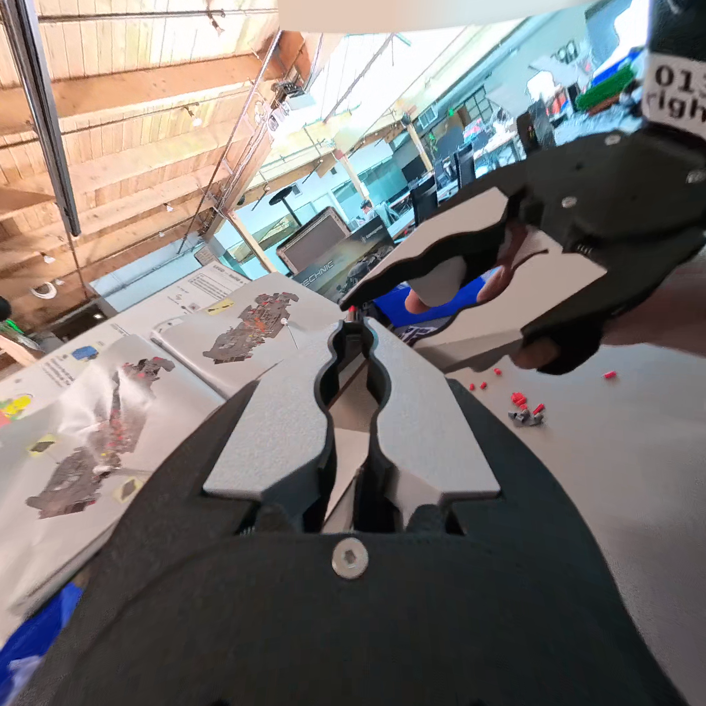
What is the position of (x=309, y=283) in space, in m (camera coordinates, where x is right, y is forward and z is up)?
(-0.107, 0.724, 0.169)

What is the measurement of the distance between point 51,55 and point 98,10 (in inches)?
21.05

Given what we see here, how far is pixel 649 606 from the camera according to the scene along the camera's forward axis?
0.183 m

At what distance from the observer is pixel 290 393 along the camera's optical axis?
9.0cm

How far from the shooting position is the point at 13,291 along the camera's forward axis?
484.9cm

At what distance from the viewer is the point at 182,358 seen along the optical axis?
1.325 feet

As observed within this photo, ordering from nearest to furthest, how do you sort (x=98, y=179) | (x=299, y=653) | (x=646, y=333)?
(x=299, y=653) → (x=646, y=333) → (x=98, y=179)

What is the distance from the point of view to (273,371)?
9.9cm

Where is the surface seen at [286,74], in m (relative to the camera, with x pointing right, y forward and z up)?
(-0.935, 4.195, 3.945)

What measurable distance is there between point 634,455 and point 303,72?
18.354ft

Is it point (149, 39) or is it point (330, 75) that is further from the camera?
point (330, 75)

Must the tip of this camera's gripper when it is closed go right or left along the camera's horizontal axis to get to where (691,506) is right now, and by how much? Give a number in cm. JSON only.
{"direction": "right", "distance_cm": 23.7}

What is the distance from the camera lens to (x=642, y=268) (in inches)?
4.45

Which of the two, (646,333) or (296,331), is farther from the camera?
(296,331)

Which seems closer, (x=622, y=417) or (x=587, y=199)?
(x=587, y=199)

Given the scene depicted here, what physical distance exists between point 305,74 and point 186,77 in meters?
1.629

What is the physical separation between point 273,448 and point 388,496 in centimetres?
3.1

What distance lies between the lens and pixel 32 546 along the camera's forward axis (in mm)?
278

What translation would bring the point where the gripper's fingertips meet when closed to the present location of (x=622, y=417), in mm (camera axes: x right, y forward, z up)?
(256, 130, -77)

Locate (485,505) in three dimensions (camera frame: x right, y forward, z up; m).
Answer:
(0.027, 0.061, -0.031)

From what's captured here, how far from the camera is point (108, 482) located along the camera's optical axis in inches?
12.56

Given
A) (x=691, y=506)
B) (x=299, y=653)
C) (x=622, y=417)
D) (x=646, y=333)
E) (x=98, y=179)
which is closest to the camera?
(x=299, y=653)

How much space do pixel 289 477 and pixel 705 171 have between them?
0.189 meters

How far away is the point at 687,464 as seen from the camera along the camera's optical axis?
0.745ft

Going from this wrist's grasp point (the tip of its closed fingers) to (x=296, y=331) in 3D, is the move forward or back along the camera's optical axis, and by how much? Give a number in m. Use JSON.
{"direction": "forward", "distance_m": 0.316}

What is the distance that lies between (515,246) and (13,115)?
413.0 cm

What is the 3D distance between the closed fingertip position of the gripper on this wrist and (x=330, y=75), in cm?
642.2
